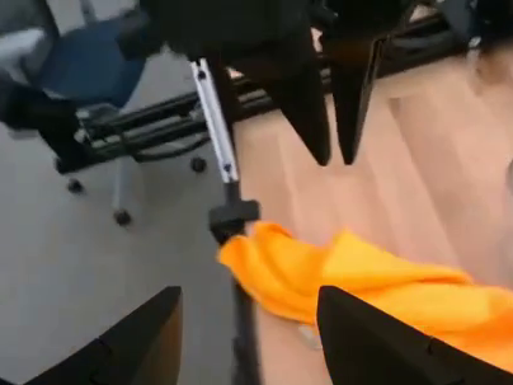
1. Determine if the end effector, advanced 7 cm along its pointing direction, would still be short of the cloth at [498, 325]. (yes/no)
Yes.
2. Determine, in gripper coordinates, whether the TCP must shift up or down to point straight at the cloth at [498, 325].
Down.
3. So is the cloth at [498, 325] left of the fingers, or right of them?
right
